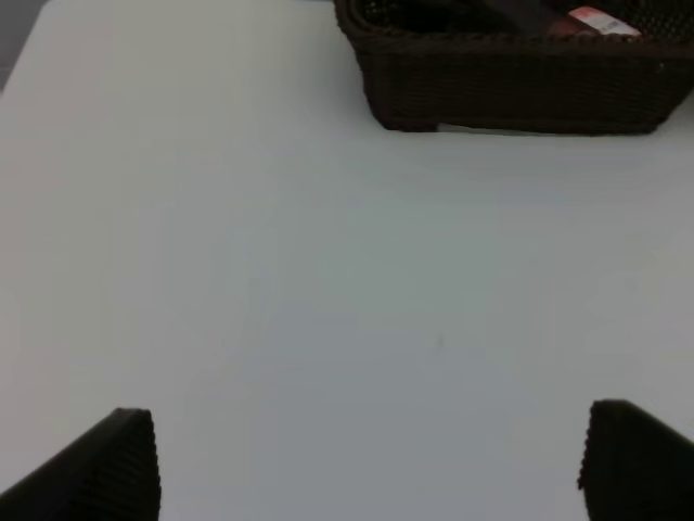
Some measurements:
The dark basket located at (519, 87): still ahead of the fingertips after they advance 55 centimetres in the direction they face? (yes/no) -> no
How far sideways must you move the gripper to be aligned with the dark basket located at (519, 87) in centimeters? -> 11.9 centimetres to the right
